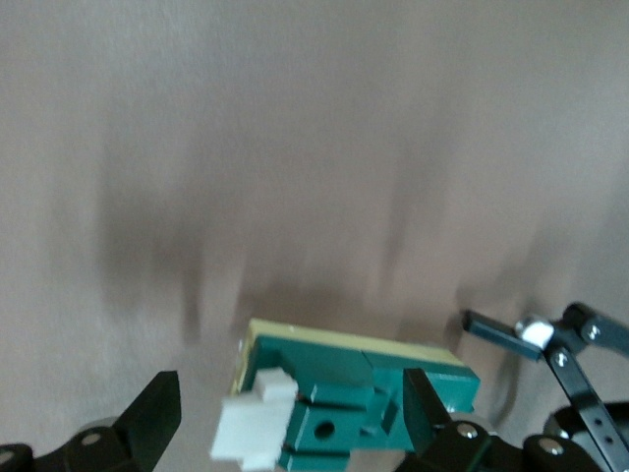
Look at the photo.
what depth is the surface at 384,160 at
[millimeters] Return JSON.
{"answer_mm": 181}
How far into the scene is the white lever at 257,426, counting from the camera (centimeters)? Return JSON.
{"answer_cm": 14.2}
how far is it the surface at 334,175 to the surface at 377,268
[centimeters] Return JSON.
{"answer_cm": 5.3}
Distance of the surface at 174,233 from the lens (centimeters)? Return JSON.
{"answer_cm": 16.0}
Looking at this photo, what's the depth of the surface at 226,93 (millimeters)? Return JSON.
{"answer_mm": 154}
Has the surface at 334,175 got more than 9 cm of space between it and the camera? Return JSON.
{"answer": true}
